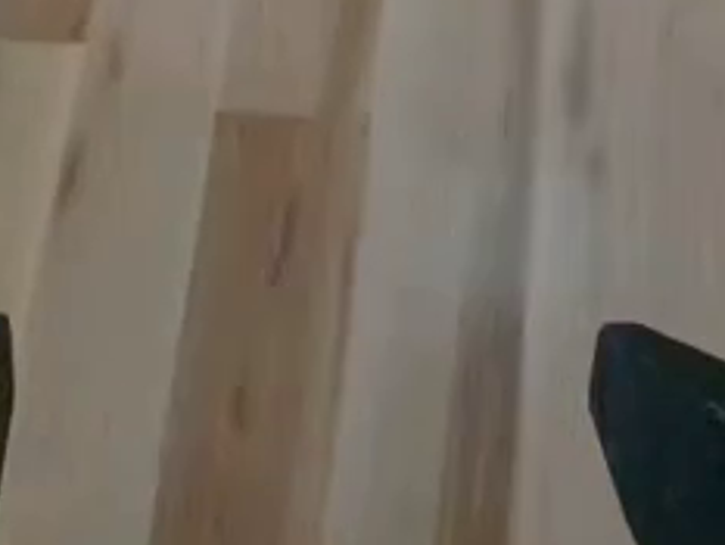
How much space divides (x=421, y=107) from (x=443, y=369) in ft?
0.238

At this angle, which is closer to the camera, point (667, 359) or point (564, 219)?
point (667, 359)

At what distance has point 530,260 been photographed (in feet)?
0.877

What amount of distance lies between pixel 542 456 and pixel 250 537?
74 millimetres

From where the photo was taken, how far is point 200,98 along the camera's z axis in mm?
287

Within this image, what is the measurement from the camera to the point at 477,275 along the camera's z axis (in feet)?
0.875

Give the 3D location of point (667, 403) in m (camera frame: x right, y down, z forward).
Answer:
(0.027, 0.012, 0.098)

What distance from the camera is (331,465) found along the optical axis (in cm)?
25.6

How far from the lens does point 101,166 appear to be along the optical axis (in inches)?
11.13

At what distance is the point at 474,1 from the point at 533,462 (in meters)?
0.128

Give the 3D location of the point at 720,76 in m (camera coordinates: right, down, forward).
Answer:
(0.093, -0.052, 0.278)

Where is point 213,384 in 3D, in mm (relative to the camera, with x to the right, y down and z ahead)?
(-40, 29, 263)

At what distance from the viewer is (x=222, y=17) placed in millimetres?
294

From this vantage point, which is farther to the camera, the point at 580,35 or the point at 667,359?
the point at 580,35

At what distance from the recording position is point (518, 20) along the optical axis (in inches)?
11.28

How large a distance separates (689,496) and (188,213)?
201 mm

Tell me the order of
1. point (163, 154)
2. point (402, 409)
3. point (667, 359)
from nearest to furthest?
point (667, 359), point (402, 409), point (163, 154)

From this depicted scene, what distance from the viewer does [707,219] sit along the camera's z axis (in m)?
0.267

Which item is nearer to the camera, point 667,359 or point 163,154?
point 667,359

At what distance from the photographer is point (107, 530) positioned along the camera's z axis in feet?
0.834

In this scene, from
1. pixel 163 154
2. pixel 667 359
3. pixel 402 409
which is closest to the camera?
pixel 667 359
